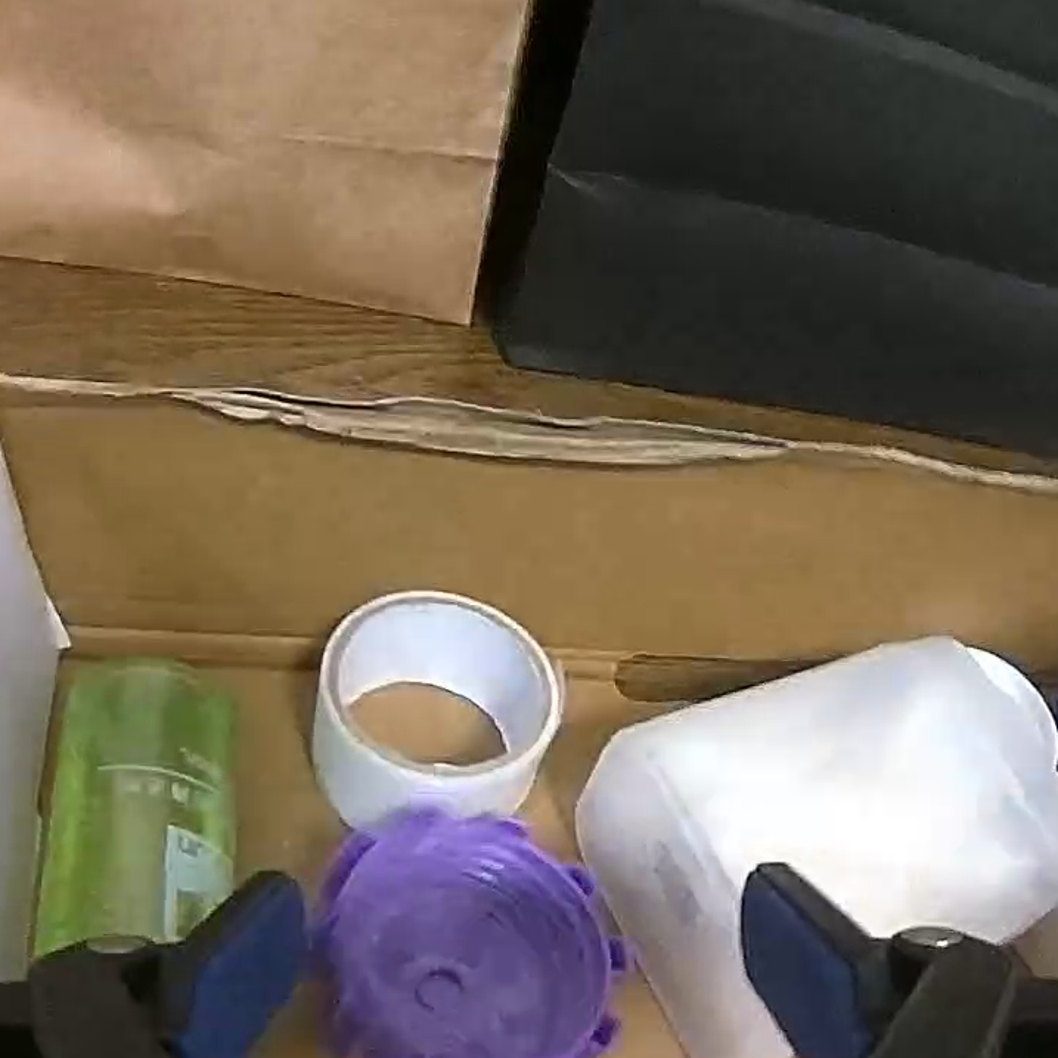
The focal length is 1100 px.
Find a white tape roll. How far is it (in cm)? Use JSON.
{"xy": [458, 645], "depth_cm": 21.5}
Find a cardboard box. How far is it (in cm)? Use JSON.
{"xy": [73, 520], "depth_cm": 18.4}
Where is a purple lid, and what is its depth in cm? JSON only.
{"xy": [467, 959], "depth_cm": 16.8}
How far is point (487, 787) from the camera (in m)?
0.190
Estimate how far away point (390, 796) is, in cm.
19.0
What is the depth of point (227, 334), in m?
0.298
